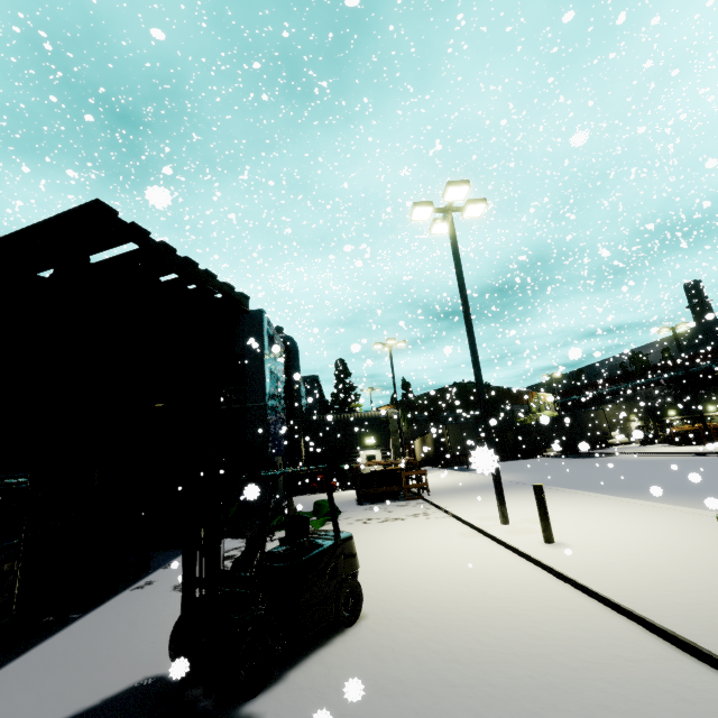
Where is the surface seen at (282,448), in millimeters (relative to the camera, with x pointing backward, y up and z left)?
(-22719, -5644, 4863)

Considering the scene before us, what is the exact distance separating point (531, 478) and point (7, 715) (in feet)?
74.0

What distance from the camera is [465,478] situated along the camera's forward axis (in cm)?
2238

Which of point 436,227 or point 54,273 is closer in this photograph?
point 54,273

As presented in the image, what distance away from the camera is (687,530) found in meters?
7.54

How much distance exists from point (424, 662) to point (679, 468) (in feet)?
73.9

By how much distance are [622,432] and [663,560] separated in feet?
162

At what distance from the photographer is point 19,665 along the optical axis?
4.94 meters

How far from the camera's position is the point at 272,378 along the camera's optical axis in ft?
71.8

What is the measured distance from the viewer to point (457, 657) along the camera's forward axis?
411 centimetres

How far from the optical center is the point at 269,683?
399 centimetres

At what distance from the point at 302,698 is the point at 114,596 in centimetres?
599

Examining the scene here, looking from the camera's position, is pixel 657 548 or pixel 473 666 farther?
pixel 657 548

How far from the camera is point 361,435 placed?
25656mm

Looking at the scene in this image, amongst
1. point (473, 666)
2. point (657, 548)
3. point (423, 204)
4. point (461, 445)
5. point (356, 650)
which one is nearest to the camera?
point (473, 666)

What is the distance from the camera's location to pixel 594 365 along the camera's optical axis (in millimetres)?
49469

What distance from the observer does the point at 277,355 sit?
78.6ft

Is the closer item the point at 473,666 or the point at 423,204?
the point at 473,666

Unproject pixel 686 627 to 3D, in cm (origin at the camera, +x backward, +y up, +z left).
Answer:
(-400, -299, -364)

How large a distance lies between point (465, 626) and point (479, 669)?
96 cm

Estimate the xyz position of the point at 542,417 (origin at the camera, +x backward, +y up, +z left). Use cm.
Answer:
(-567, -93, -290)

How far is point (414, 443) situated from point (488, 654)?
1675 inches

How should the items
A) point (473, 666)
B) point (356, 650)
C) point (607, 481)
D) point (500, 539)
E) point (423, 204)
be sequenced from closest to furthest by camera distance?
point (473, 666)
point (356, 650)
point (500, 539)
point (423, 204)
point (607, 481)
